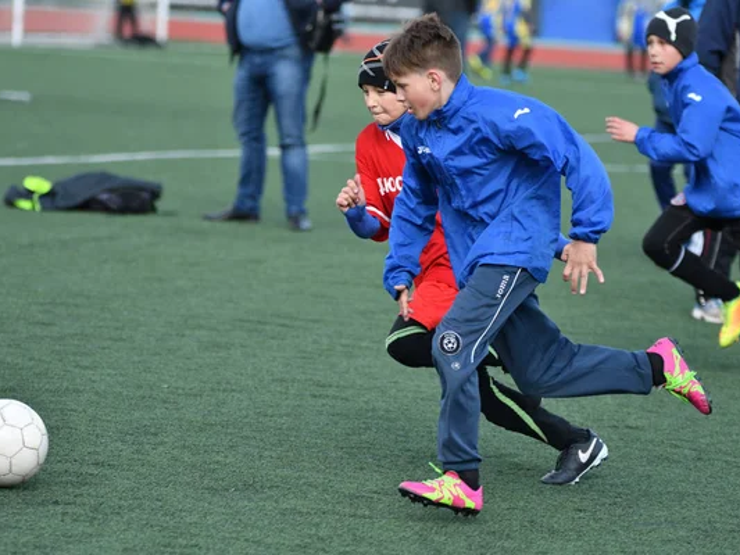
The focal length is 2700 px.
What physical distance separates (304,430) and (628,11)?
65.9 metres

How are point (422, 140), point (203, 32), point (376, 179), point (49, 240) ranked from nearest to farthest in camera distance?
point (422, 140)
point (376, 179)
point (49, 240)
point (203, 32)

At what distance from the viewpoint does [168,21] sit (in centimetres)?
6812

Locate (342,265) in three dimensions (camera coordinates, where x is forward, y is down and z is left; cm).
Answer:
(1691, -7, 17)

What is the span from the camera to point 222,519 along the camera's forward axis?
7.93 metres

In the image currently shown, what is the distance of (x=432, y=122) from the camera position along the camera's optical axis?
8216 millimetres

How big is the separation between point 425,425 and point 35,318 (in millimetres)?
3183

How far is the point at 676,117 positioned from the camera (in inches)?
485

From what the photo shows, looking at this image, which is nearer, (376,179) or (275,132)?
(376,179)

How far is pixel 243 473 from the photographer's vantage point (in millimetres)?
8844

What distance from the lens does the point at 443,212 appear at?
8537 mm

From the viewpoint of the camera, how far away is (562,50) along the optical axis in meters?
79.0

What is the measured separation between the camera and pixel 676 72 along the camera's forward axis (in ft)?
39.8

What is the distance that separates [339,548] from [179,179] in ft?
53.0

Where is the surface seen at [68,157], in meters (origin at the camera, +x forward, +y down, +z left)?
(24.80, -1.10, 2.77)

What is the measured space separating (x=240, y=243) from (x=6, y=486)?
9729 mm

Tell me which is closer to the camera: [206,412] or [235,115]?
[206,412]

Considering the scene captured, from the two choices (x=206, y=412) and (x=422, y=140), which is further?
(x=206, y=412)

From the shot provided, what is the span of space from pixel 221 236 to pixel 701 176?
256 inches

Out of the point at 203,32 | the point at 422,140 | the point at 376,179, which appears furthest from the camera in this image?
the point at 203,32

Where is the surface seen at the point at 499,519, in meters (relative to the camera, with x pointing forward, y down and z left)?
(8.28, 0.74, -0.40)

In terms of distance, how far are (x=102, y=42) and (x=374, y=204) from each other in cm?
5034

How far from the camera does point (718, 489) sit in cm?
910
